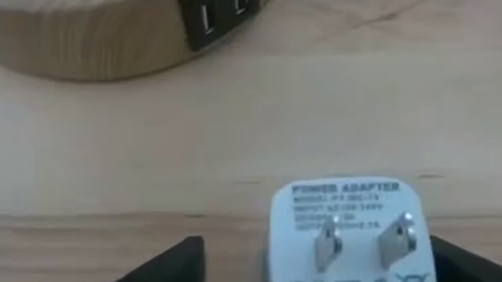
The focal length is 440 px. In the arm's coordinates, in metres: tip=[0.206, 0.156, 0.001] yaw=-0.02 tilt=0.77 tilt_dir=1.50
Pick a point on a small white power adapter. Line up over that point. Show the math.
Small white power adapter: at (352, 254)
Where the gripper would land: (312, 253)
Offset right in the picture ≈ 0.004 m
Offset up in the picture ≈ -0.007 m
Picture right, in the arm's axes = (cos(yaw), sin(yaw)) = (cos(-0.02), sin(-0.02)) = (1.000, -0.020)
Picture up, in the arm's axes = (-sin(yaw), cos(yaw)) = (0.020, 1.000)
Move = offset right × picture right + offset up × picture up = 0.004 × (1.000, -0.020) + (-0.007) × (0.020, 1.000) = (0.004, -0.007) m
Goal = tip + move = (0.206, 0.156) + (0.004, -0.007) = (0.210, 0.149) m
Length of the move = √(0.004² + (-0.007)²) = 0.008 m
Lined up before the move (within 0.02 m)? 0.008 < 0.02, so yes
